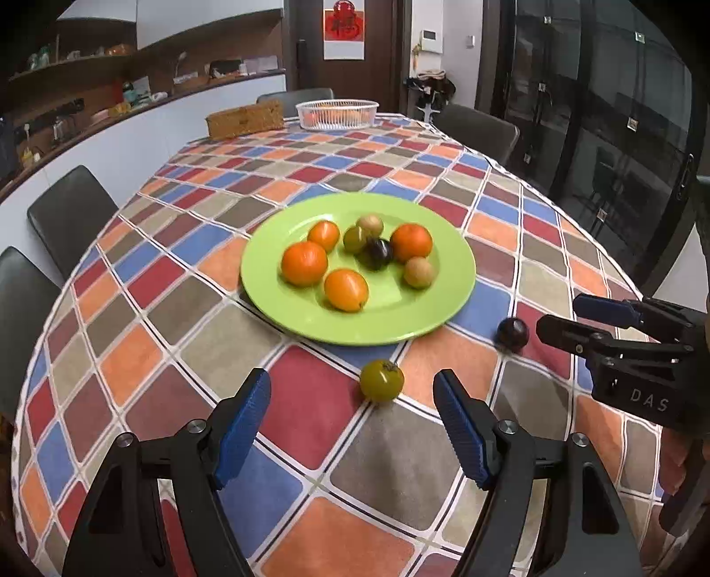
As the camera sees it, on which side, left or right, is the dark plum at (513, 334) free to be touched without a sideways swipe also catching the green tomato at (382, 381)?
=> right
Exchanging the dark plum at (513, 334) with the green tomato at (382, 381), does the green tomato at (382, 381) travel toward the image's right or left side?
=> right
